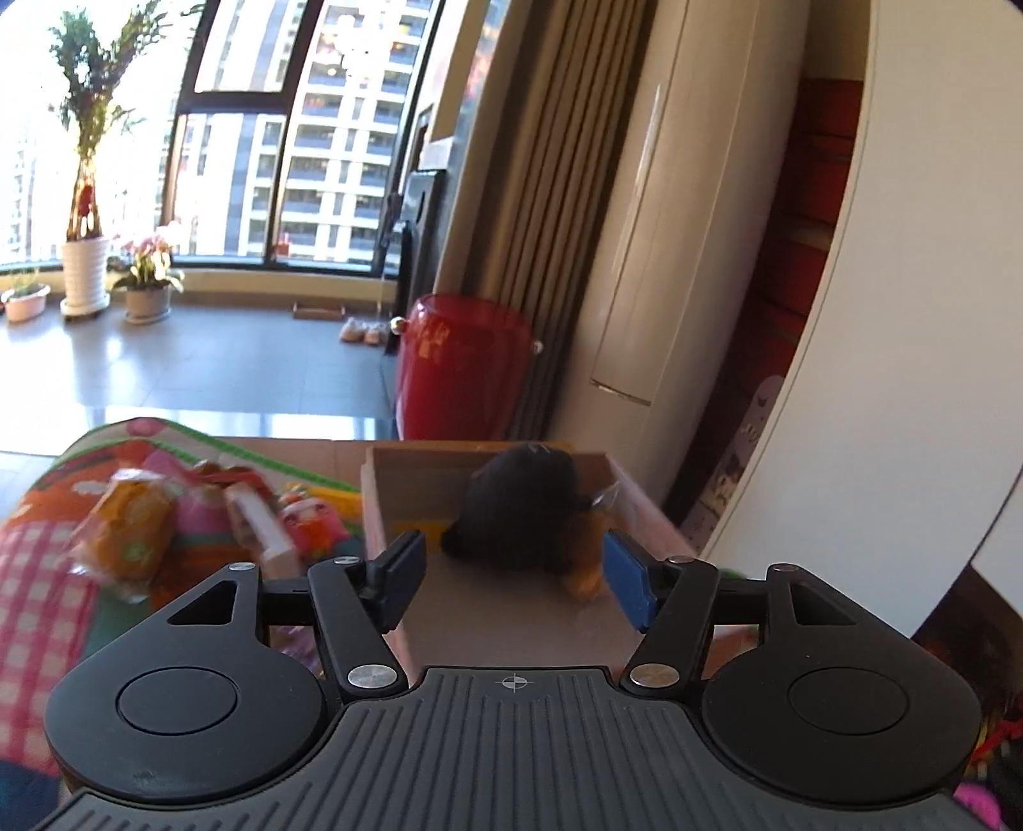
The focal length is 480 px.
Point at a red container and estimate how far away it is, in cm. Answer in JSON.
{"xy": [463, 362], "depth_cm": 85.7}
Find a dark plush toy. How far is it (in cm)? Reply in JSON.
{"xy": [520, 506], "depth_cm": 27.9}
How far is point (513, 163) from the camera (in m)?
0.886
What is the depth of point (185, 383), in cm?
146.7
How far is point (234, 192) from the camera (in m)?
2.098
